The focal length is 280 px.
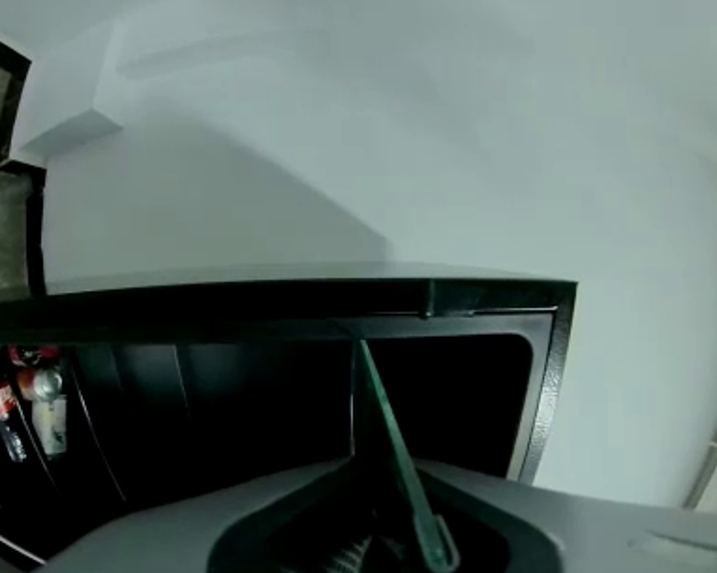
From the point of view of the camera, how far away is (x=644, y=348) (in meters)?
0.596

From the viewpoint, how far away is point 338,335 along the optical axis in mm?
152

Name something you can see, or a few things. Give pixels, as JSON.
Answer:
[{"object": "glass shelf", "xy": [393, 429]}]

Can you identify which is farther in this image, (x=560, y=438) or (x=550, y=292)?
(x=560, y=438)

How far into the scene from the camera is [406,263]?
55.0 centimetres

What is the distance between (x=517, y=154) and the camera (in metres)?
0.541

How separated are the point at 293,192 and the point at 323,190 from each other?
5.7 centimetres

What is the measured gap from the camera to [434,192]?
0.544 metres

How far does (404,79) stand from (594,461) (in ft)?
3.829

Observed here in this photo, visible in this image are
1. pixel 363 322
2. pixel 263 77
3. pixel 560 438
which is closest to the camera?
pixel 363 322

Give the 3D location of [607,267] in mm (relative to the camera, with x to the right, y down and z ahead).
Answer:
(627, -66, 571)

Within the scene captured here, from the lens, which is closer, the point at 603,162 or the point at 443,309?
the point at 443,309

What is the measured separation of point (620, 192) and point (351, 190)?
27.16 inches

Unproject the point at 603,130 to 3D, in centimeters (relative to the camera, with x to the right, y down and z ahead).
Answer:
(60.9, -42.4, 53.8)

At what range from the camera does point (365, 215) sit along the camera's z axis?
54.5 centimetres

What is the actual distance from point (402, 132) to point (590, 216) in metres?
0.488

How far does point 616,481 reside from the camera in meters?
0.630

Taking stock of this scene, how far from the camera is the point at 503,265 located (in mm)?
561
